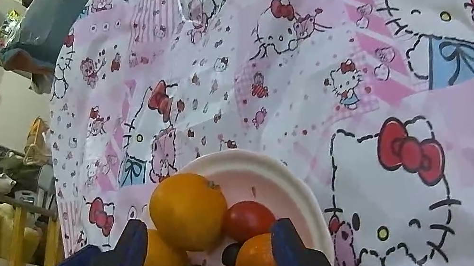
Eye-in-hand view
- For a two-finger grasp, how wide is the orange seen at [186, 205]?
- Looks like 5.8 centimetres.
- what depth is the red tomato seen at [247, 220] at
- 19.3 centimetres from the camera.
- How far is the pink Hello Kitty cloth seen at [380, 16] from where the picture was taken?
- The depth is 17.6 centimetres.
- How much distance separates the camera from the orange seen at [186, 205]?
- About 20.6 centimetres from the camera.
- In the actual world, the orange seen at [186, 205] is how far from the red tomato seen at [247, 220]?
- 4.5 centimetres or so.
